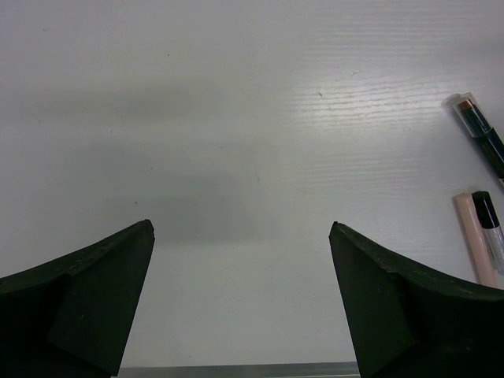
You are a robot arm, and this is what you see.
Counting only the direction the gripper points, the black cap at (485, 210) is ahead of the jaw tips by 85 mm.
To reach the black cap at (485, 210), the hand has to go right.
